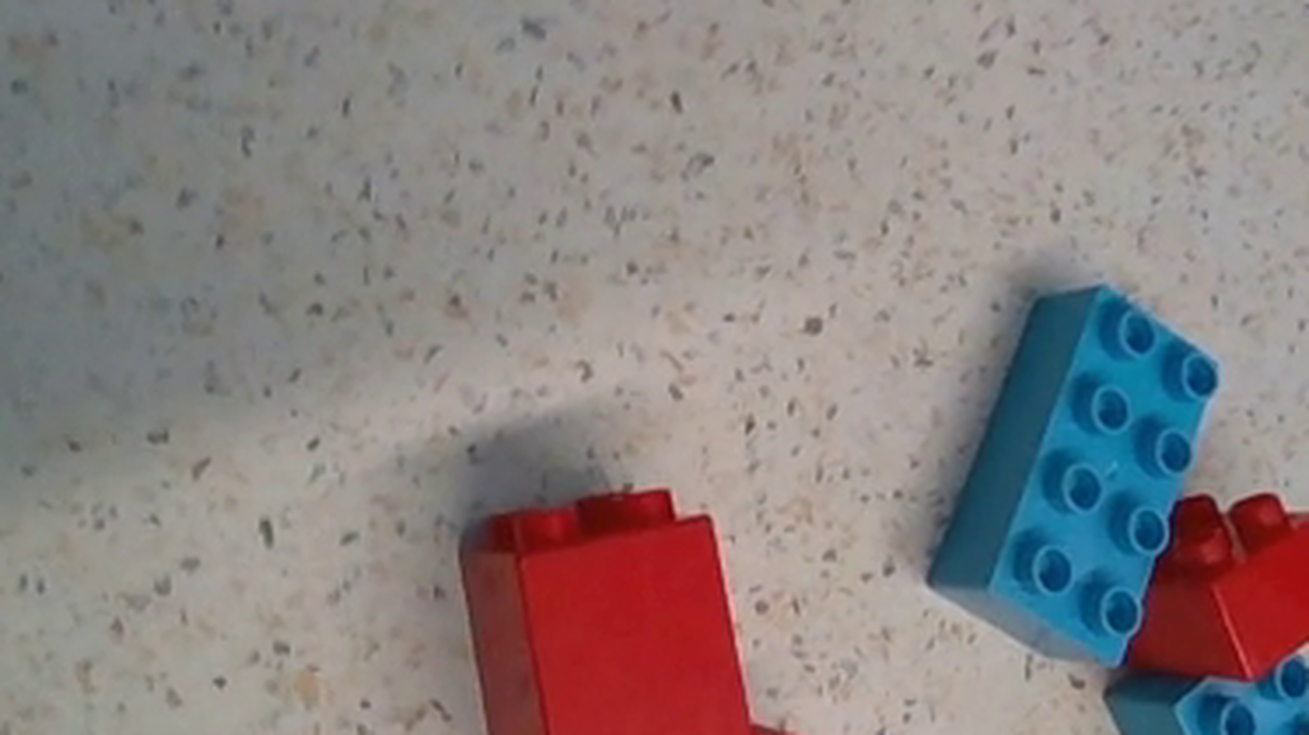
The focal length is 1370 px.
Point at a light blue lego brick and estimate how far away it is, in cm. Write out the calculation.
Pixel: (1055, 540)
Edges: (986, 435), (1172, 508)
Size in the image = √((1172 − 986)² + (508 − 435)²) = 200 px
True size ≈ 3.6 cm
Distance = focal length × true size ÷ size in the image = 1370 × 3.6 ÷ 200 = 24.7 cm
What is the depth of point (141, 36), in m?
0.216
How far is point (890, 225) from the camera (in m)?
0.264
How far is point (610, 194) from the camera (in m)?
0.242
